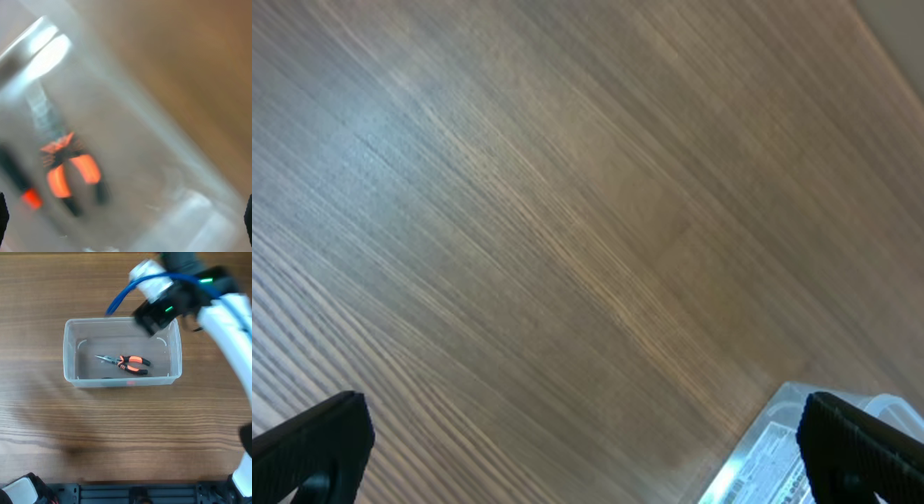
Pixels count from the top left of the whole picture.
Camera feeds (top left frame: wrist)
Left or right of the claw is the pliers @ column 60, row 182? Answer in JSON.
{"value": "left"}
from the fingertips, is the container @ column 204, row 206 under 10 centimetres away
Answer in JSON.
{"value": false}
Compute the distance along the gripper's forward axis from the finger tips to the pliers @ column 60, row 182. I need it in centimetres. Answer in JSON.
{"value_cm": 18.3}
